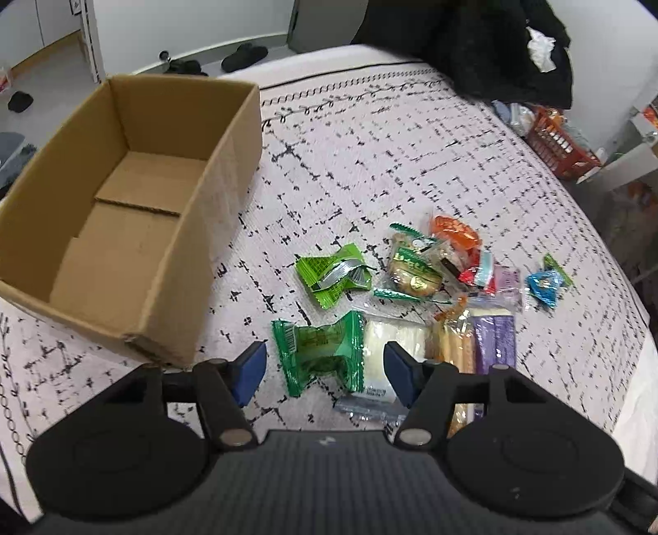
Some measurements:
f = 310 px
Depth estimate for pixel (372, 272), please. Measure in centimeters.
25.3 cm

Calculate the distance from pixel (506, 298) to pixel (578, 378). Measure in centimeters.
15.3 cm

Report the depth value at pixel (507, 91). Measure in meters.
0.433 m

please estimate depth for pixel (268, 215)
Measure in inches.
10.2 in

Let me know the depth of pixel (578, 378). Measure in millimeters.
239 mm

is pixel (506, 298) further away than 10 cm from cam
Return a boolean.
true

